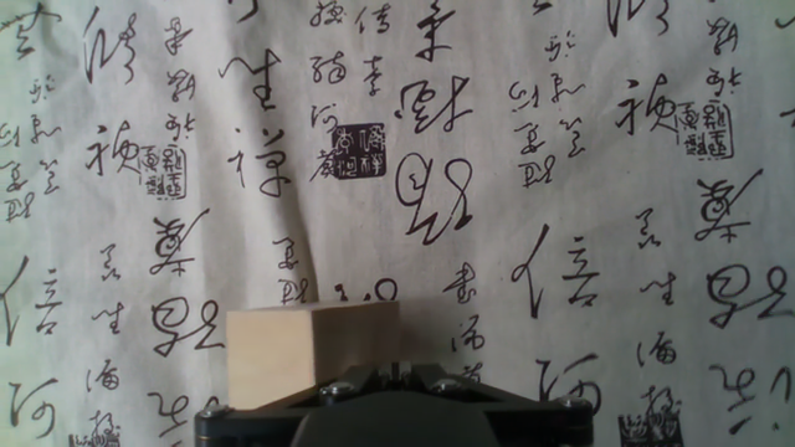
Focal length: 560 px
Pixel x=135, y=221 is 0.0 cm above the table.
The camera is 31.6 cm above the table.
